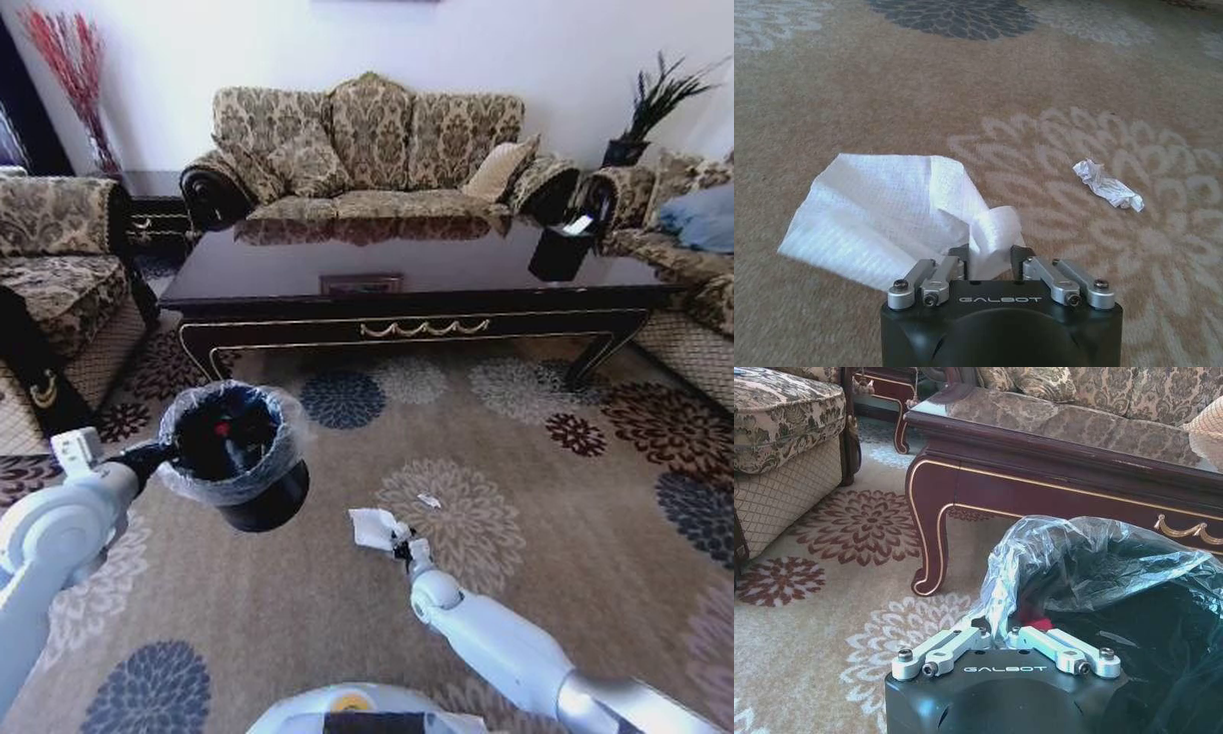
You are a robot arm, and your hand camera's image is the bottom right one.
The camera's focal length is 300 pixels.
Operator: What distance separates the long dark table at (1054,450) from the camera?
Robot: Roughly 24.0 inches.
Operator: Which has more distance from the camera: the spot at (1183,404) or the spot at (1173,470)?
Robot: The spot at (1183,404).
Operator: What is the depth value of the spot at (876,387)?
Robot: Roughly 65.7 inches.
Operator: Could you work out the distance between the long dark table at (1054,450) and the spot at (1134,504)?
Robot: Roughly 9.6 inches.
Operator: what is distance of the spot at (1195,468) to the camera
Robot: Roughly 24.8 inches.
